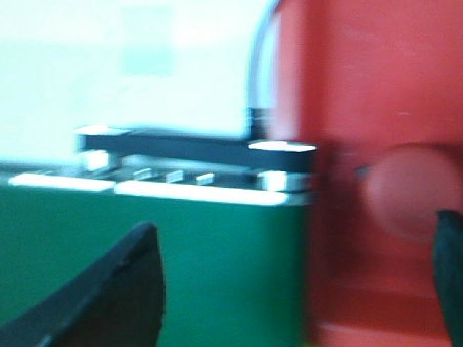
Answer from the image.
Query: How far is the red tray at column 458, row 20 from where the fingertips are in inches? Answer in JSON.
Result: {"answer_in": 7.2}
